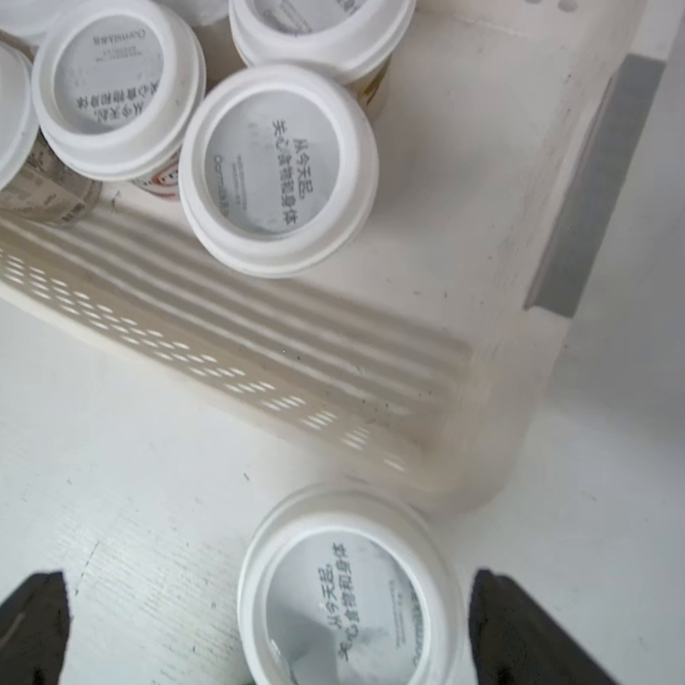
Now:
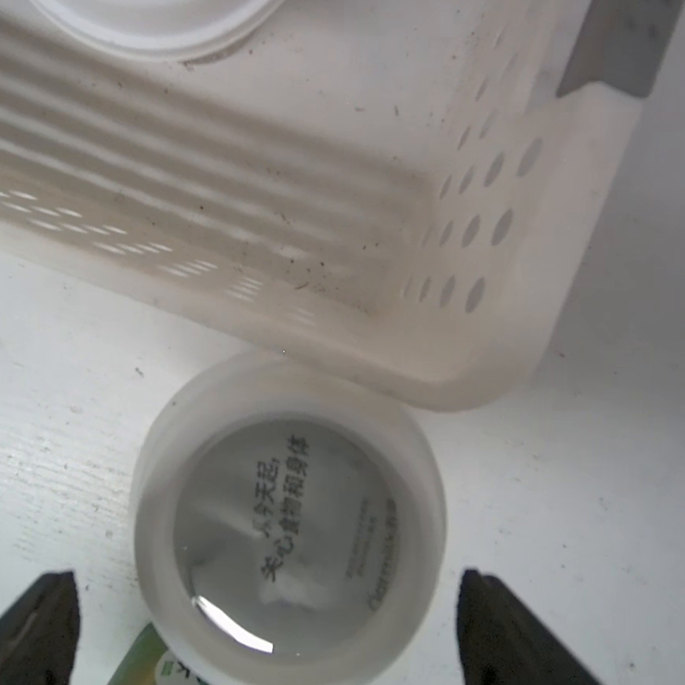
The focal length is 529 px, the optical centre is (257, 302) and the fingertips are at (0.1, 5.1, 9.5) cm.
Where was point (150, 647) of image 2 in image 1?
out of view
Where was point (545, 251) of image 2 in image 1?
[509, 410]
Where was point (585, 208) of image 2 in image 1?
[534, 385]
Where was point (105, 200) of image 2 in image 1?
[234, 349]
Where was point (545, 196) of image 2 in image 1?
[507, 375]
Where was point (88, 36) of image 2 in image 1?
[232, 265]
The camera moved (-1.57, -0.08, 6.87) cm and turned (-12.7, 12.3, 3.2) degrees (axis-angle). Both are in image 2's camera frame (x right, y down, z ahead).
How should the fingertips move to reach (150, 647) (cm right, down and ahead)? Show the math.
In image 1: out of view, so can't triangulate
Depth by eye ≈ 16.9 cm
Right of the camera ≈ -3.4 cm
Down from the camera ≈ 10.3 cm
Offset = (right, down, depth) − fingertips = (-3.4, 10.3, 16.9) − (0.1, 5.1, 9.5) = (-3.5, 5.2, 7.4) cm
Would closing now pinch that exact spot? no
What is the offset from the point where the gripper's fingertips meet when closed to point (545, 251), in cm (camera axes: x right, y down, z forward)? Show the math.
In image 1: (509, 410)
Lens distortion: small
With the camera's turn undone = (509, 410) rotated by (12.7, -12.3, -3.2) degrees = (379, 278)
Disparity in x = 379 − 545 = -166 px
Pixels from centre = 379 − 257 = 122 px
Depth = (focal length × move right − pixels from centre × move ahead) / disparity = (529 × (-1.57) − 122 × 6.87) / (-166) = (-830.53 − 838.14) / (-166) = -1668.67 / (-166) = 10.1 cm
Right of the camera = (x − centre x) × depth / focal length = (545 − 257) × 10.1 / 529 = 5.5 cm
Down from the camera = (y − centre y) × depth / focal length = (251 − 302) × 10.1 / 529 = -1.0 cm
Offset = (right, down, depth) − fingertips = (5.5, -1.0, 10.1) − (0.1, 5.1, 9.5) = (5.4, -6.1, 0.6) cm
Would closing now pinch that exact spot? no
